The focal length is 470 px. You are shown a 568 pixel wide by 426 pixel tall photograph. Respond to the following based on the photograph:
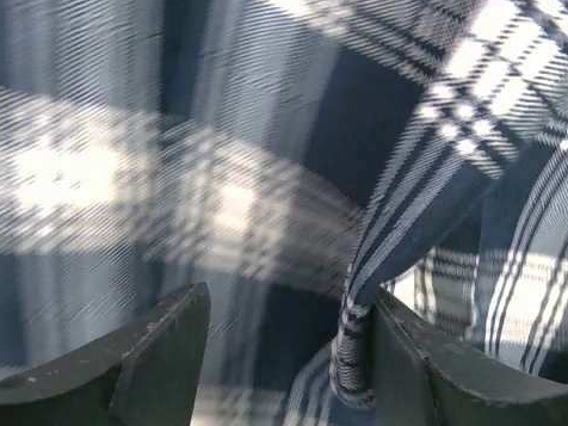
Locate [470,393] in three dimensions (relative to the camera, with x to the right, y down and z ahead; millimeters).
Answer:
(25, 24, 60)

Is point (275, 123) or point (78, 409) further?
point (275, 123)

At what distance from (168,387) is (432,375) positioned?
2.47 inches

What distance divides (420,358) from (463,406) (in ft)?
0.080

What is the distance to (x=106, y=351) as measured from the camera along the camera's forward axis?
9.1 centimetres

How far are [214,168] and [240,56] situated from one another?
3.4cm

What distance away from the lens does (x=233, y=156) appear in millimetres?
145

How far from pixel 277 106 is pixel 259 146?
0.043 ft

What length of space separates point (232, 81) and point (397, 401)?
0.313 ft

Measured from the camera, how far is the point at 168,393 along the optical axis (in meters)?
0.108

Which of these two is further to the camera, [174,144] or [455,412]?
[174,144]

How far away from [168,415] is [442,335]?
0.065m

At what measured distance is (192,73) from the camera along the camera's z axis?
0.135m

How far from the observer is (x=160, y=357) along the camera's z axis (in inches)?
4.01

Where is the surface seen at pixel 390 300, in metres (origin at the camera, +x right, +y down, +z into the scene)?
(0.028, 0.023, 0.122)

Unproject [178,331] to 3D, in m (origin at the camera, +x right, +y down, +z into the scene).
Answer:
(-0.026, 0.030, 0.117)

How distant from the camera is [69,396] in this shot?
64mm

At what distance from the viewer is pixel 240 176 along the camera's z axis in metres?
0.147

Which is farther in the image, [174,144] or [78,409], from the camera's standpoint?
[174,144]

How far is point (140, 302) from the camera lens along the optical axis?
0.507ft

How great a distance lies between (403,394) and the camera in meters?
0.091
